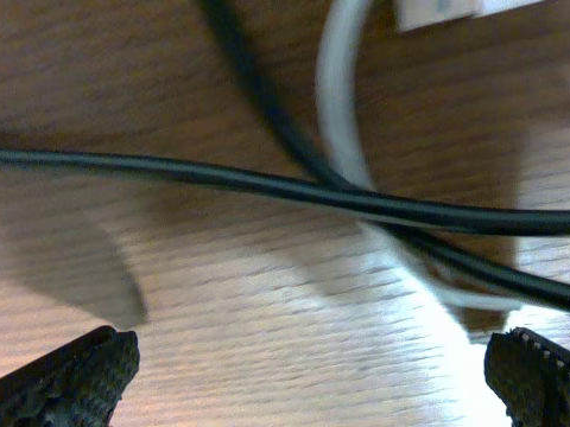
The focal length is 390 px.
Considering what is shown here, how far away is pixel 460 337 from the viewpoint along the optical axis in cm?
9.9

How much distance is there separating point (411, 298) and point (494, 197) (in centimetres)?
3.2

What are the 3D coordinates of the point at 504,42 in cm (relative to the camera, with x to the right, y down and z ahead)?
(3.9, -3.1, 6.6)

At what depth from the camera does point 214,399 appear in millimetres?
119

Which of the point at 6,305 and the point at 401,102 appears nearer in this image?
the point at 401,102

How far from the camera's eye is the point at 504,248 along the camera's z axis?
85 millimetres

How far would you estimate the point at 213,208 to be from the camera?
0.288 feet

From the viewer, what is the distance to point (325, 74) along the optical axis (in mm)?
72

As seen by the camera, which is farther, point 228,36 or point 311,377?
point 311,377

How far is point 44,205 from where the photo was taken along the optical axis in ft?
0.302

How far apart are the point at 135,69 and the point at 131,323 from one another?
6.7 centimetres

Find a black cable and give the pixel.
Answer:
[287,184]

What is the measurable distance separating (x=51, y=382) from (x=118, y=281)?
0.033 m

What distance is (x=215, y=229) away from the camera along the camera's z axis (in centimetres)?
9.1

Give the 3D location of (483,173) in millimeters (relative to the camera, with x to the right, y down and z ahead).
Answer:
(42, -8, 77)

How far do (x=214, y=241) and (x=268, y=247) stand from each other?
0.013m

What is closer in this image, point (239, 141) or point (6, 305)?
point (239, 141)

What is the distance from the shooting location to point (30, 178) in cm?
8.9
